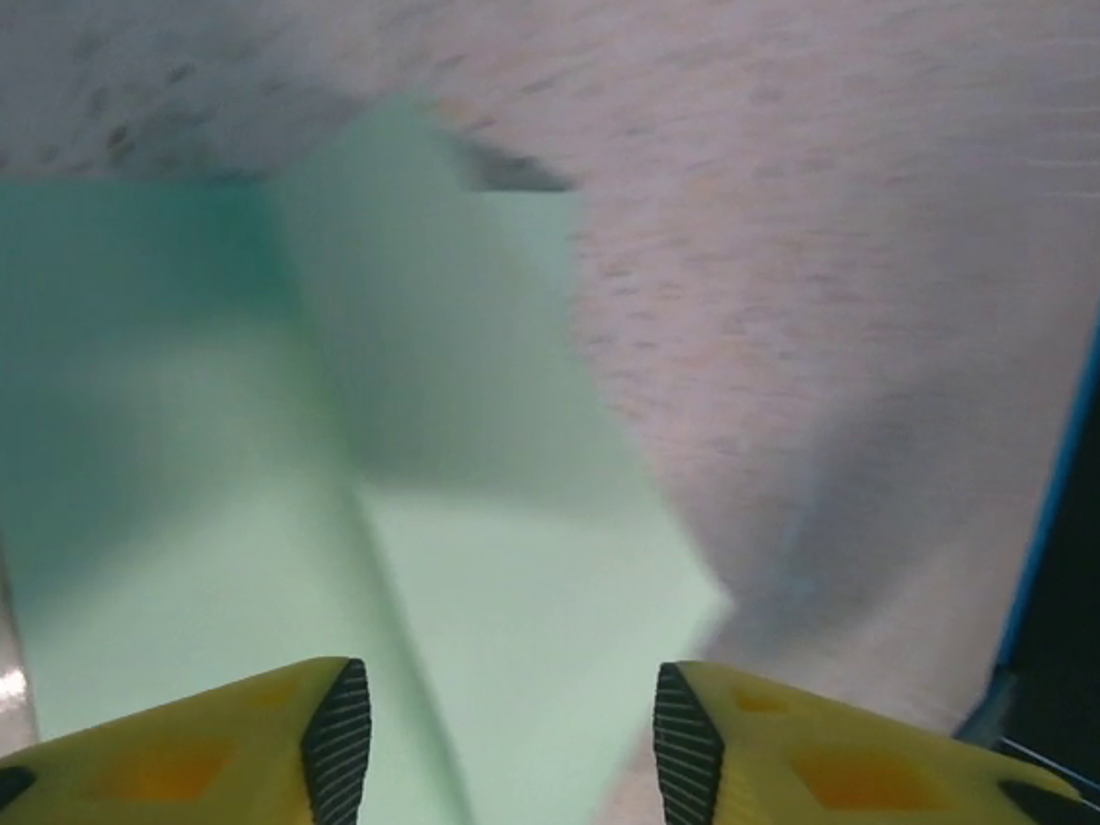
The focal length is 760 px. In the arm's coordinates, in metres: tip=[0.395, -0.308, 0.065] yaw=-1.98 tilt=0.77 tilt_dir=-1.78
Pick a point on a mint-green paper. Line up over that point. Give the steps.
Mint-green paper: pixel (297, 423)
Spot straight below the gripper: (322, 557)
Offset right in the picture ≈ -0.002 m
Offset up in the picture ≈ 0.025 m
Picture right, in the arm's axes = (cos(yaw), sin(yaw)) = (cos(-1.98), sin(-1.98)) = (-0.398, -0.917)
Picture up, in the arm's axes = (-sin(yaw), cos(yaw)) = (0.917, -0.398)
Move = offset right * picture right + offset up * picture up = -0.002 * (-0.398, -0.917) + 0.025 * (0.917, -0.398) = (0.024, -0.008) m
New position = tip + move = (0.395, -0.308) + (0.024, -0.008) = (0.419, -0.316) m
Length of the move = sqrt(0.024^2 + (-0.008)^2) = 0.025 m
Lined up already (within 0.02 m)? 0.025 >= 0.02, so no
